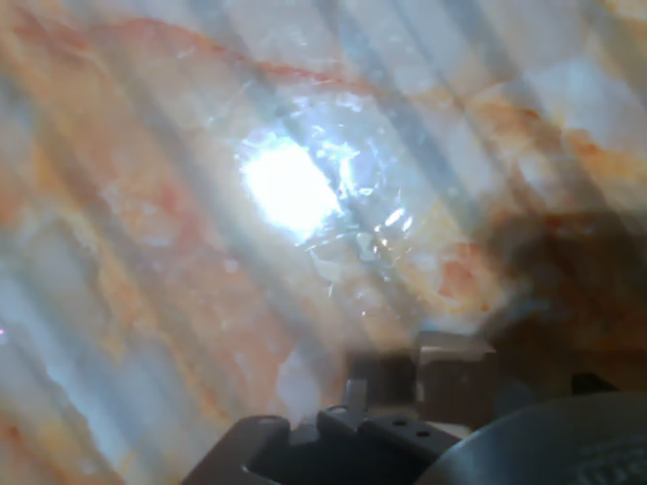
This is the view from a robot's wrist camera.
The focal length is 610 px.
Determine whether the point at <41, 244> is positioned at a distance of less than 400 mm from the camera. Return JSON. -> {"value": true}
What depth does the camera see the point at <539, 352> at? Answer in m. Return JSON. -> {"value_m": 0.258}
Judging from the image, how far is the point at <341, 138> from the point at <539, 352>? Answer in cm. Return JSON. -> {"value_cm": 12.6}
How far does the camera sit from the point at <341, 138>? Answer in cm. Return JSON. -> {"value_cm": 26.4}
